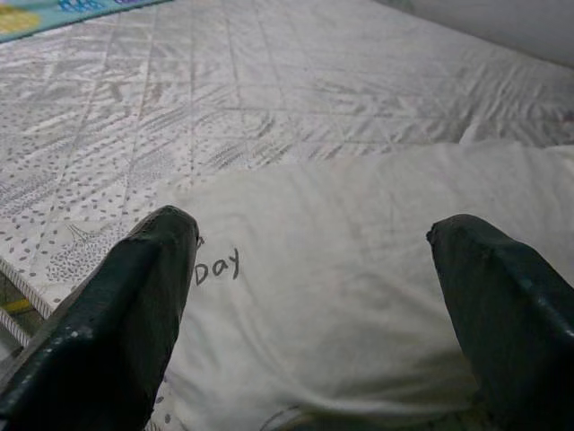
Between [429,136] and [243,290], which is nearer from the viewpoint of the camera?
[243,290]

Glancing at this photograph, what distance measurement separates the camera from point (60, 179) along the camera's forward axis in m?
0.57

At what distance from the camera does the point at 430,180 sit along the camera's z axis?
422 mm

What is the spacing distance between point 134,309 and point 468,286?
0.07 meters

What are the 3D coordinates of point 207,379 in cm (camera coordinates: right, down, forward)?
(-6.8, 14.0, 30.9)

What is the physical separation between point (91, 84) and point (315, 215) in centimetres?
63.4

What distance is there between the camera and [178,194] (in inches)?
22.65

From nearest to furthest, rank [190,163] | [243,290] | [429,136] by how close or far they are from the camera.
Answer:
[243,290] → [190,163] → [429,136]

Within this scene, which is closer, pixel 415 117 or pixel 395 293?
pixel 395 293

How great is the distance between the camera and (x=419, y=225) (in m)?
0.37

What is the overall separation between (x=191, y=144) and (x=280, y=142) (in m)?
0.16

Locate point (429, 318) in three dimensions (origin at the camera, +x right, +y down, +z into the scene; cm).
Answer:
(12.3, 9.2, 32.1)

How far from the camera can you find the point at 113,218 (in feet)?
1.74

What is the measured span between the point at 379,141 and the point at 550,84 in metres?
0.62

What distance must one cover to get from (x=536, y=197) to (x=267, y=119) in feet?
1.60

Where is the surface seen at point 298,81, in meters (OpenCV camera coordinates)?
(0.023, -0.308, 0.860)

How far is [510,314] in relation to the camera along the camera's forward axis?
0.07 metres

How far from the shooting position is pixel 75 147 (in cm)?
62.0

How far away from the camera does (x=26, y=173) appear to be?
568mm

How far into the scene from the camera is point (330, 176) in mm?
428

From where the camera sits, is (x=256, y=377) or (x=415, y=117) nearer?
(x=256, y=377)

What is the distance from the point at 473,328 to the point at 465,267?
1.4 centimetres

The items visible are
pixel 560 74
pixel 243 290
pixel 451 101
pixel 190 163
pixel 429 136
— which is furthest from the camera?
pixel 560 74
